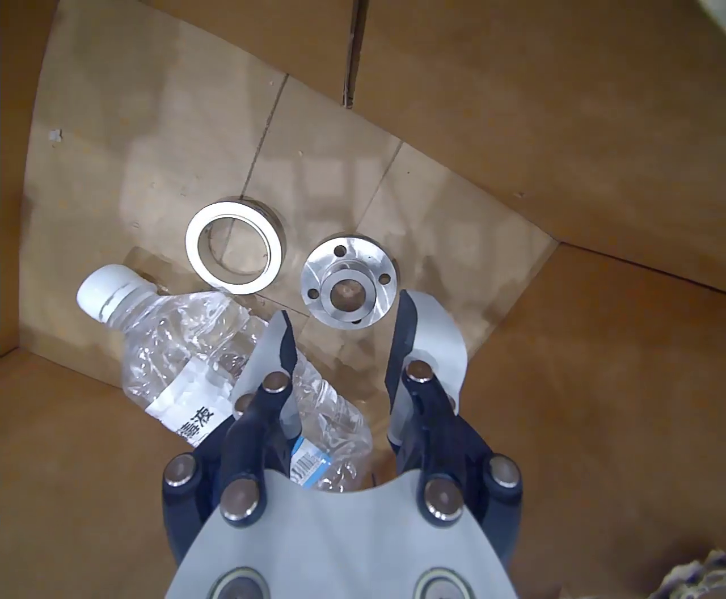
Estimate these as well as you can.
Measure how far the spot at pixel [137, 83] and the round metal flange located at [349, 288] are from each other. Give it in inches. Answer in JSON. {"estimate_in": 5.9}
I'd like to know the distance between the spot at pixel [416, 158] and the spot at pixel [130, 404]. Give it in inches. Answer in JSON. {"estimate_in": 9.5}
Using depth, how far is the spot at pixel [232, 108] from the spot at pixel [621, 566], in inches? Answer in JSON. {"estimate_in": 9.6}
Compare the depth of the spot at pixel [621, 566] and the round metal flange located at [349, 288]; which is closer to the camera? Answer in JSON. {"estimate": "spot at pixel [621, 566]"}
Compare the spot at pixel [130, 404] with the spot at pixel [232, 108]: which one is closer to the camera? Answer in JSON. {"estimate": "spot at pixel [232, 108]"}
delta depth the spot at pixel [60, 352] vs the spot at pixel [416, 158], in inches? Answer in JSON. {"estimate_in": 1.3}
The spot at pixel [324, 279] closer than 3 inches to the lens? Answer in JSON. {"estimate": false}
